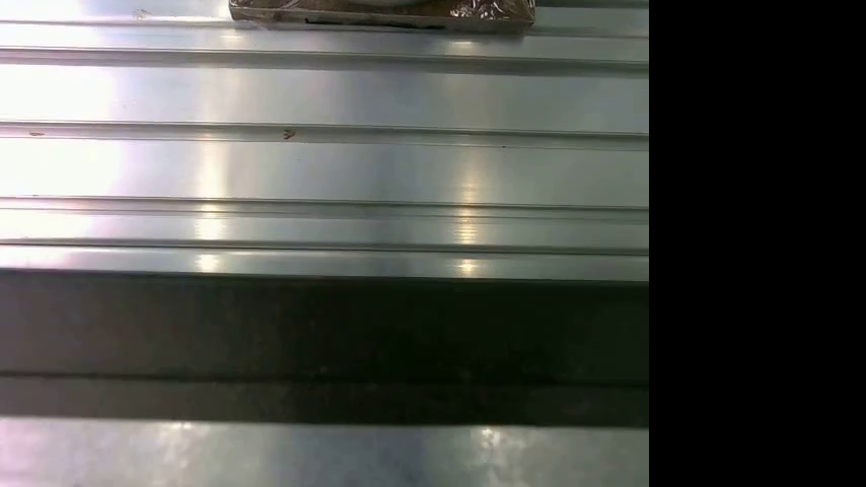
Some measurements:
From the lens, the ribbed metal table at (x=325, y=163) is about 208 mm away.
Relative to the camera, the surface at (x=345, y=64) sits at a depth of 213 mm.
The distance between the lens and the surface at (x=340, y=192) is 207 mm.
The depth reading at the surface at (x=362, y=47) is 213 mm.
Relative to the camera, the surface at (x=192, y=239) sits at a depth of 201 mm.
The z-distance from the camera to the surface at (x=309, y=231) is 203 mm.
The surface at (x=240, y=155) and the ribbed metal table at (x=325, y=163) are 44 mm apart.
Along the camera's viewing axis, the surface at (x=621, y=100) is 212 mm out.
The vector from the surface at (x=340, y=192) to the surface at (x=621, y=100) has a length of 158 mm.
